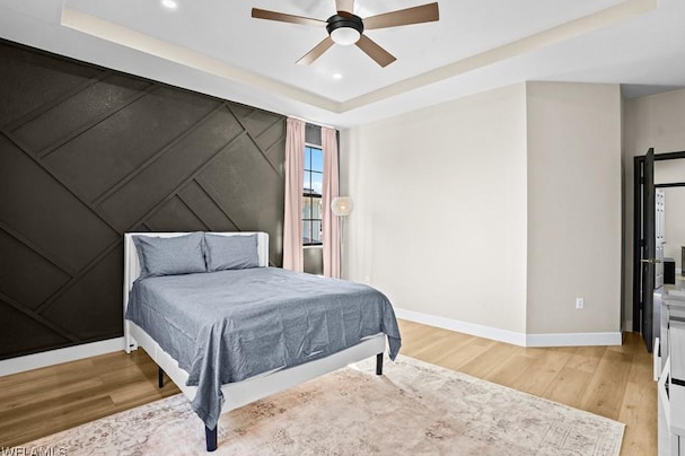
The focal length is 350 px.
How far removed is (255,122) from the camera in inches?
186

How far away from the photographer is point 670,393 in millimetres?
897

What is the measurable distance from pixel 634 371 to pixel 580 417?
1160 millimetres

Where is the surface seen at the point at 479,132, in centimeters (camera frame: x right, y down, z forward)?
(160, -112, 406)

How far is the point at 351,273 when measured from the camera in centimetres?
564

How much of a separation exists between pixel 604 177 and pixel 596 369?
77.6 inches

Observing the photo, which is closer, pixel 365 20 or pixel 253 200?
pixel 365 20

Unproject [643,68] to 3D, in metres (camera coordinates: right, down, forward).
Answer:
(2.88, -1.53, 3.28)

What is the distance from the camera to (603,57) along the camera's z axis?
3.07 m

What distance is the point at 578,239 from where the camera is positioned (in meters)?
3.71

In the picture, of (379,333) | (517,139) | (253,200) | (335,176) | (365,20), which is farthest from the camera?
(335,176)

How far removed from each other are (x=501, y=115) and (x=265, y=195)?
311cm

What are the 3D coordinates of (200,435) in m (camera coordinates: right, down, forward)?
(-0.85, 1.24, 2.13)

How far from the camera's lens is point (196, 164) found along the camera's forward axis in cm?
415

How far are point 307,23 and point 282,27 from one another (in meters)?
0.71

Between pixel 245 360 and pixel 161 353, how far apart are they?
0.99 meters

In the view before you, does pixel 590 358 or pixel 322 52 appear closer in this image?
pixel 322 52

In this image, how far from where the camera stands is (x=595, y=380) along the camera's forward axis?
283 centimetres

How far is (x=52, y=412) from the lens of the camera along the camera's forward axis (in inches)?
94.6

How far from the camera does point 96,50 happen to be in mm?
3086

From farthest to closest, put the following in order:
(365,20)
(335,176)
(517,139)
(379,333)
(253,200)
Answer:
(335,176)
(253,200)
(517,139)
(379,333)
(365,20)

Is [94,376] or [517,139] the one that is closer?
[94,376]

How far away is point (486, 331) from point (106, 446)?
11.7ft
